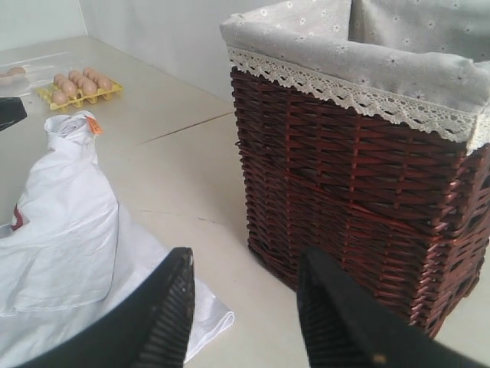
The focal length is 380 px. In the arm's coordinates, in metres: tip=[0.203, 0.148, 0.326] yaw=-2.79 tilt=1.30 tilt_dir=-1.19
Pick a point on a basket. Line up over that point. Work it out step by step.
Basket: pixel (346, 179)
Where the gripper would land: below the picture
Error right in the picture ≈ 0.091 m
Error up in the picture ≈ 0.223 m
Picture right, in the arm's axes = (cos(yaw), sin(yaw)) = (cos(-2.79), sin(-2.79)) = (-0.939, -0.344)
Picture up, in the arm's axes = (-sin(yaw), cos(yaw)) = (0.344, -0.939)
Move = error right * picture right + error up * picture up = 0.091 * (-0.939, -0.344) + 0.223 * (0.344, -0.939) = (-0.009, -0.241) m
New position = tip + move = (0.203, 0.148) + (-0.009, -0.241) = (0.194, -0.093) m
Distance to move = sqrt((-0.009)^2 + (-0.241)^2) = 0.241 m
Already lined up (within 0.02 m)? 0.241 >= 0.02, so no
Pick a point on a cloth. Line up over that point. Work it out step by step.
Cloth: pixel (407, 61)
Where the gripper would land: below the picture
Error right in the picture ≈ 0.120 m
Error up in the picture ≈ 0.197 m
Picture right, in the arm's axes = (cos(yaw), sin(yaw)) = (cos(-2.79), sin(-2.79)) = (-0.939, -0.344)
Picture up, in the arm's axes = (-sin(yaw), cos(yaw)) = (0.344, -0.939)
Move = error right * picture right + error up * picture up = 0.120 * (-0.939, -0.344) + 0.197 * (0.344, -0.939) = (-0.045, -0.226) m
New position = tip + move = (0.203, 0.148) + (-0.045, -0.226) = (0.158, -0.078) m
Distance to move = sqrt((-0.045)^2 + (-0.226)^2) = 0.230 m
Already lined up (within 0.02 m)? 0.230 >= 0.02, so no
